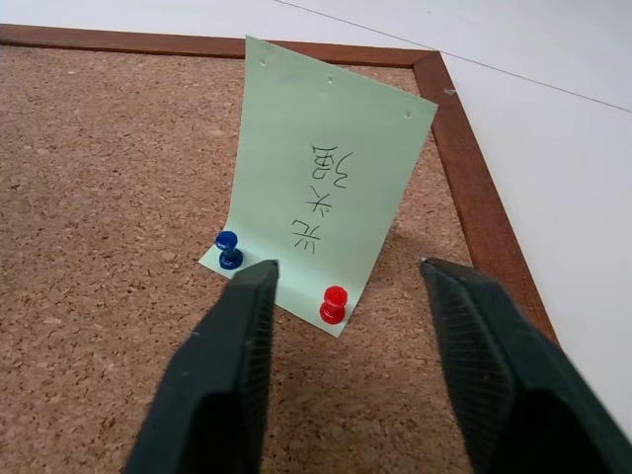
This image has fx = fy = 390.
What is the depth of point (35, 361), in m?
0.10
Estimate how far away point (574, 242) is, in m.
0.15
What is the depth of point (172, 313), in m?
0.11
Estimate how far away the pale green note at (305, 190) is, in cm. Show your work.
Real size ≈ 4.9 cm
Endpoints: (235, 164), (392, 222)
Apparent size = √((392 - 235)² + (222 - 164)²) = 167 px
Depth = focal length × real size / apparent size = 390 × 4.9 / 167 = 11.4 cm
